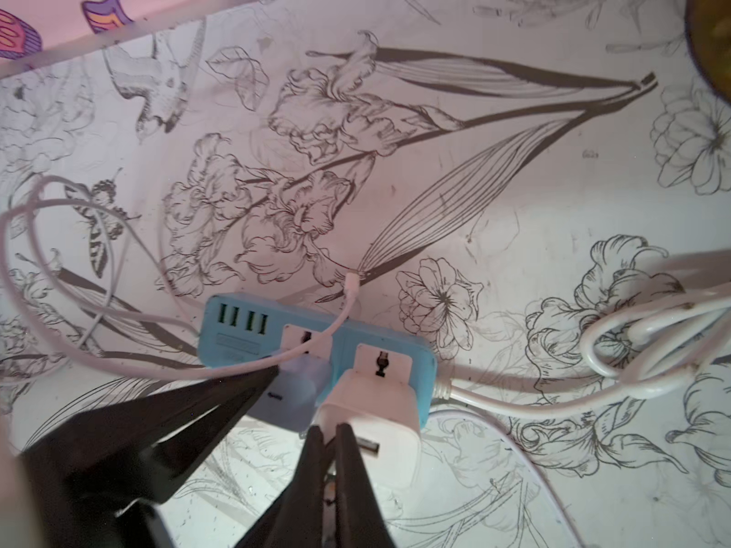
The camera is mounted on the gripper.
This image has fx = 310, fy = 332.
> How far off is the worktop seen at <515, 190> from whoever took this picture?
Its depth is about 21.7 cm.
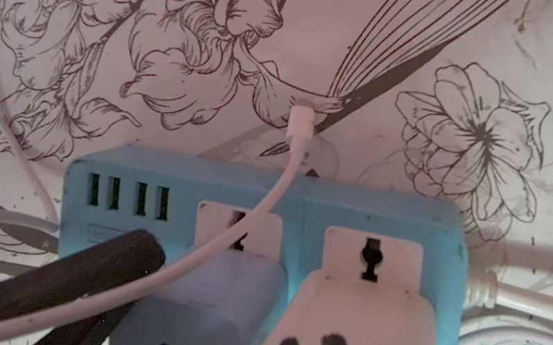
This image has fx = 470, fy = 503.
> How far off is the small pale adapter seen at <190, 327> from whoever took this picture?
Its depth is about 14.1 cm.
